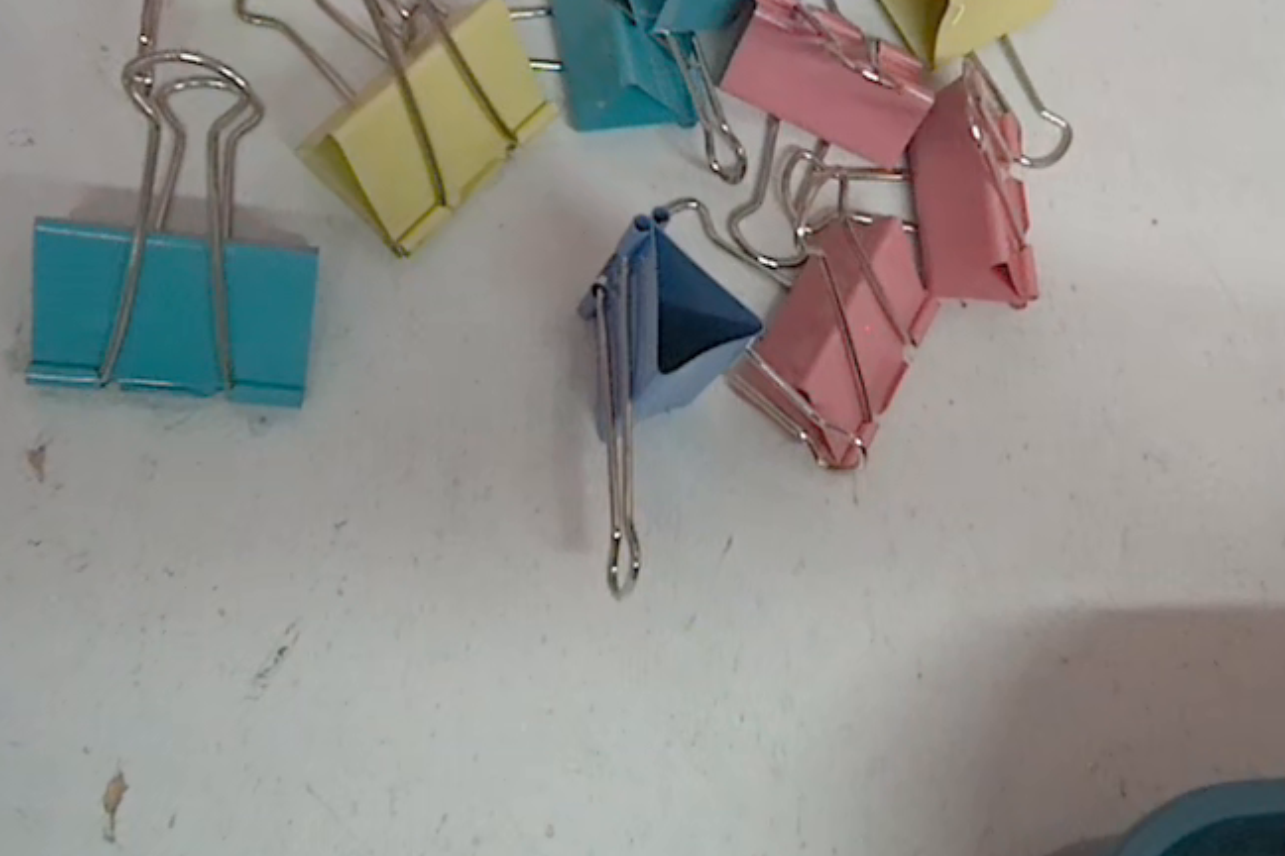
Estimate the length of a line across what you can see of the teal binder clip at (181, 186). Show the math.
True size: about 7.4 cm
Endpoints: (163, 392), (194, 52)
Size in the image = sqrt((194 - 163)^2 + (392 - 52)^2) = 341 px
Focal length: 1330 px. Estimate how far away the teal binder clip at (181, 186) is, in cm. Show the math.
Depth = focal length * true size / size in the image = 1330 * 7.4 / 341 = 28.9 cm
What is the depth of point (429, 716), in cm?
26.9
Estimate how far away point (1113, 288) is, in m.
0.368
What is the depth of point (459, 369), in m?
0.295
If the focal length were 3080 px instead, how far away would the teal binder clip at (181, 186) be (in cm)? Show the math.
Depth = focal length * true size / size in the image = 3080 * 7.4 / 341 = 66.8 cm
